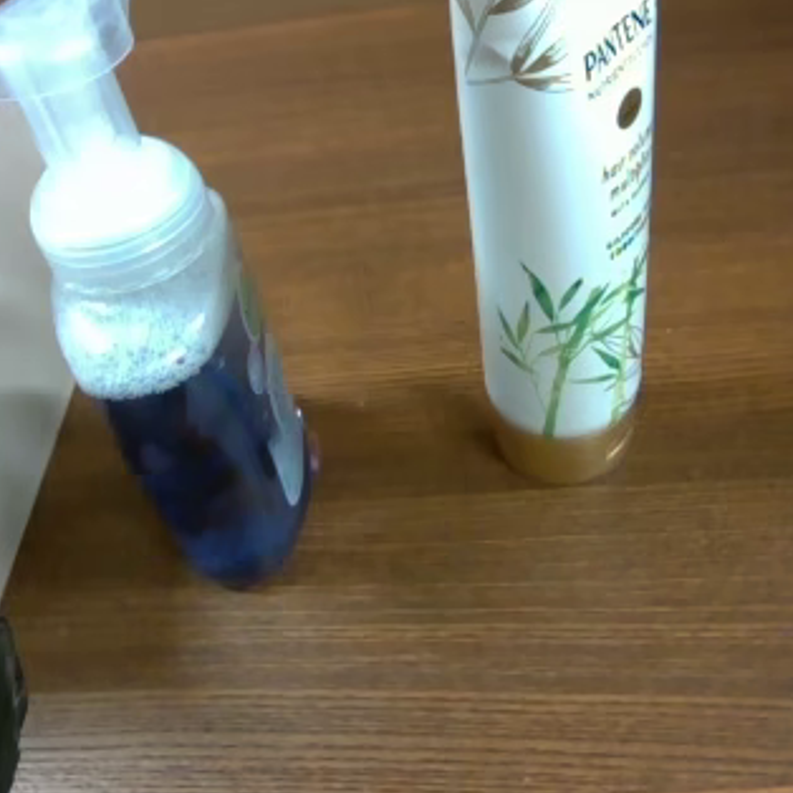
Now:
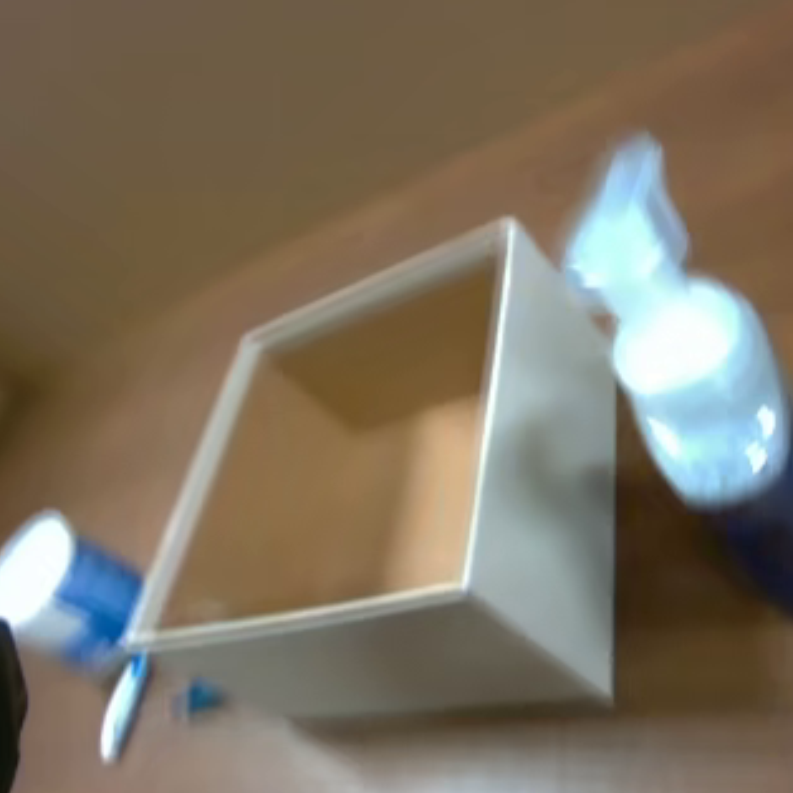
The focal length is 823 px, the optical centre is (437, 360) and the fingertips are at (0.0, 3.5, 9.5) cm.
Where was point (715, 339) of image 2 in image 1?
[154, 199]
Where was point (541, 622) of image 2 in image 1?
out of view
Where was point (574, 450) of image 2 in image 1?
[11, 369]
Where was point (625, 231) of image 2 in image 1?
[56, 18]
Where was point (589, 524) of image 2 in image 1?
[5, 453]
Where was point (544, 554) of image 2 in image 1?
out of view
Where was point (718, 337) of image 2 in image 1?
[159, 197]
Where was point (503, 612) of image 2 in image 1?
out of view
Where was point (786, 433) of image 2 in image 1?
[218, 325]
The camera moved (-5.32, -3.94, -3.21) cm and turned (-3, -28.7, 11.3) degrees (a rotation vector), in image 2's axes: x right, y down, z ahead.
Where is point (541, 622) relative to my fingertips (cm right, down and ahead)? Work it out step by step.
Same point in image 1: out of view, so can't triangulate
Depth ≈ 29.4 cm
Right of the camera = (x − centre x) × depth ÷ focal length = (541 − 437) × 29.4 ÷ 823 = 3.7 cm
Down from the camera = (y − centre y) × depth ÷ focal length = (622 − 360) × 29.4 ÷ 823 = 9.4 cm
From the fingertips = (right, down, depth) − fingertips = (3.7, 9.4, 29.4) − (0.0, 3.5, 9.5) = (3.7, 5.9, 19.9) cm
Between the fingers? no
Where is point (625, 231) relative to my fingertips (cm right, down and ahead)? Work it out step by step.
Same point in image 1: (56, 18)
Lens distortion: small
With the camera's turn undone = (56, 18) rotated by (3, 28.7, -11.3) degrees = (430, 42)
Disparity in x = 430 − 625 = -195 px
Pixels from centre = 430 − 437 = -7 px
Depth = (focal length × move right − pixels from centre × move ahead) ÷ disparity = (823 × (-5.32) − (-7) × (-3.21)) ÷ (-195) = (-4378.36 − 22.47) ÷ (-195) = -4400.83 ÷ (-195) = 22.6 cm
Right of the camera = (x − centre x) × depth ÷ focal length = (625 − 437) × 22.6 ÷ 823 = 5.2 cm
Down from the camera = (y − centre y) × depth ÷ focal length = (231 − 360) × 22.6 ÷ 823 = -3.5 cm
From the fingertips = (right, down, depth) − fingertips = (5.2, -3.5, 22.6) − (0.0, 3.5, 9.5) = (5.2, -7.0, 13.1) cm
Between the fingers? no
